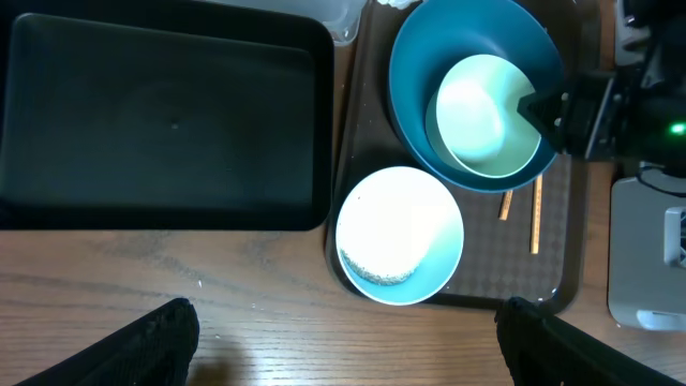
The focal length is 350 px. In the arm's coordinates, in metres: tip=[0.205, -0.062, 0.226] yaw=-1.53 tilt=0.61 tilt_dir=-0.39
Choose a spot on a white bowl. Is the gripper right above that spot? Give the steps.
White bowl: pixel (399, 229)
Going straight down, the gripper lands at: (273, 252)
Error right in the image ~ 0.118 m
Error up in the image ~ 0.021 m
Image right, in the arm's axes = (cos(yaw), sin(yaw)) = (cos(-1.53), sin(-1.53)) = (0.041, -0.999)
Image up, in the arm's axes = (-sin(yaw), cos(yaw)) = (0.999, 0.041)
Move = error right * image right + error up * image up = 0.118 * (0.041, -0.999) + 0.021 * (0.999, 0.041) = (0.026, -0.117) m
Target = tip + move = (0.205, -0.062) + (0.026, -0.117) = (0.231, -0.179) m
Length of the move = sqrt(0.026**2 + (-0.117)**2) = 0.120 m
Lined up (within 0.02 m)? 0.120 >= 0.02, so no
